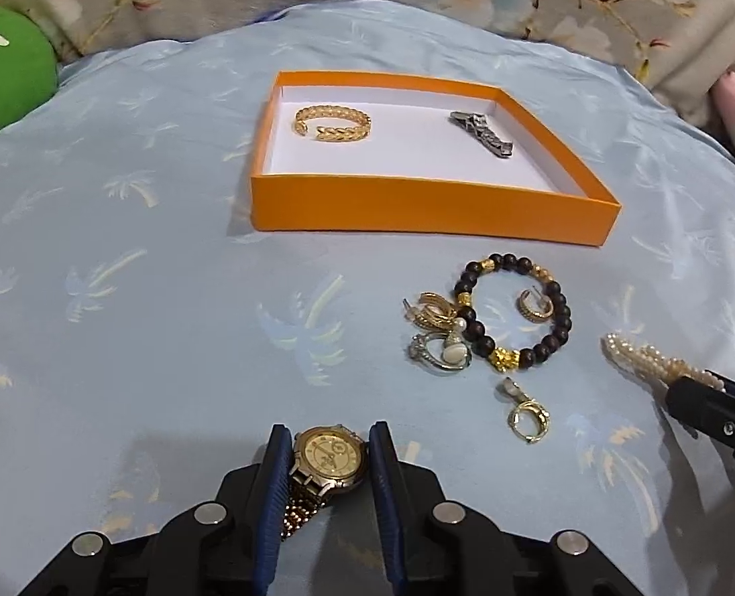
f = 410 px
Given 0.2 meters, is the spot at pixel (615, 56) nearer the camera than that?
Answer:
No
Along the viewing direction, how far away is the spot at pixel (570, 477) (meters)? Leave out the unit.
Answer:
0.125
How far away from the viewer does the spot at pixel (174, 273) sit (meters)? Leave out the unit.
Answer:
0.174
